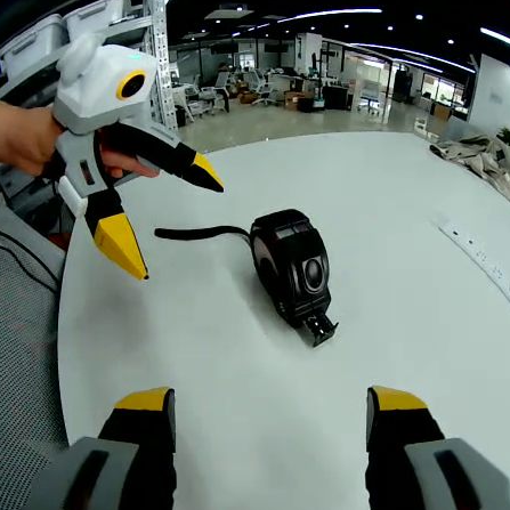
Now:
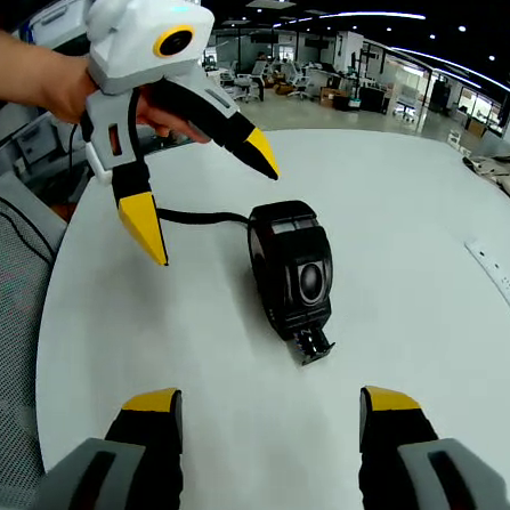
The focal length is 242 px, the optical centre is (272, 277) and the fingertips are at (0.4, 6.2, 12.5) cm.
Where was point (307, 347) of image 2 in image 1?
[315, 330]
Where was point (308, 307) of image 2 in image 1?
[313, 295]
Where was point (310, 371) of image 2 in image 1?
[321, 352]
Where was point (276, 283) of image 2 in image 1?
[283, 279]
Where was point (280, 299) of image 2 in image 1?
[288, 292]
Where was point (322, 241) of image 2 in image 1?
[318, 240]
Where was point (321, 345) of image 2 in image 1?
[326, 327]
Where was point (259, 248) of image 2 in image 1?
[266, 252]
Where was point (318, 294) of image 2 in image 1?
[320, 284]
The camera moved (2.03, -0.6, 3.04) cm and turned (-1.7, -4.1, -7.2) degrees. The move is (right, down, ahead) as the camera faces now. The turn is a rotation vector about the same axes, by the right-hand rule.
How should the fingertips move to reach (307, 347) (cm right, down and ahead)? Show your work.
Same point in image 1: (315, 330)
Lens distortion: small
Corrected for the turn = (315, 330) rotated by (1.7, 4.1, 7.2) degrees = (326, 329)
Shift in x = 326 - 307 = 19 px
Pixels from centre = 326 - 272 = 54 px
Depth = (focal length * move right - pixels from centre * move ahead) / shift = (242 * 2.03 - 54 * 3.04) / 19 = (491.26 - 164.16) / 19 = 327.1 / 19 = 17.2 cm
Right of the camera ~ 2.6 cm
Down from the camera ~ 5.2 cm
From the fingertips = (right, down, depth) - fingertips = (2.6, 5.2, 17.2) - (0.4, 6.2, 12.5) = (2.2, -1.0, 4.7) cm
Between the fingers? no
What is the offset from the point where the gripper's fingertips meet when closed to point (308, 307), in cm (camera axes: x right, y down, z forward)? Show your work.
Same point in image 1: (313, 295)
Lens distortion: small
Corrected for the turn = (313, 295) rotated by (1.7, 4.1, 7.2) degrees = (329, 294)
Shift in x = 329 - 308 = 21 px
Pixels from centre = 329 - 272 = 57 px
Depth = (focal length * move right - pixels from centre * move ahead) / shift = (242 * 2.03 - 57 * 3.04) / 21 = (491.26 - 173.28) / 21 = 317.98 / 21 = 15.1 cm
Right of the camera = (x - centre x) * depth / focal length = (308 - 272) * 15.1 / 242 = 2.2 cm
Down from the camera = (y - centre y) * depth / focal length = (307 - 277) * 15.1 / 242 = 1.9 cm
From the fingertips = (right, down, depth) - fingertips = (2.2, 1.9, 15.1) - (0.4, 6.2, 12.5) = (1.8, -4.3, 2.6) cm
Between the fingers? no
